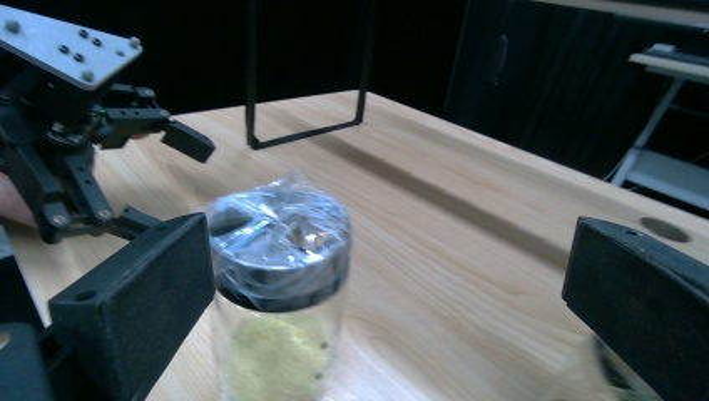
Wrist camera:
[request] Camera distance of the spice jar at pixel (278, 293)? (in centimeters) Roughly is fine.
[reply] 12 cm from the camera.
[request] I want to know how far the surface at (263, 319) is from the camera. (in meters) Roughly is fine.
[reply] 0.13 m from the camera.
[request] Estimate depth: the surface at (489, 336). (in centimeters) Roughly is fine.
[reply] 24 cm from the camera.
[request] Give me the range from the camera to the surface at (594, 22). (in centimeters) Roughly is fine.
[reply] Looks like 170 cm.
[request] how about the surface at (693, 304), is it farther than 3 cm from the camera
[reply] Yep.
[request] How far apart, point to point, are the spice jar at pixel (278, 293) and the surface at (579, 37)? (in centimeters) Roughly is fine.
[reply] About 214 cm, straight-line.
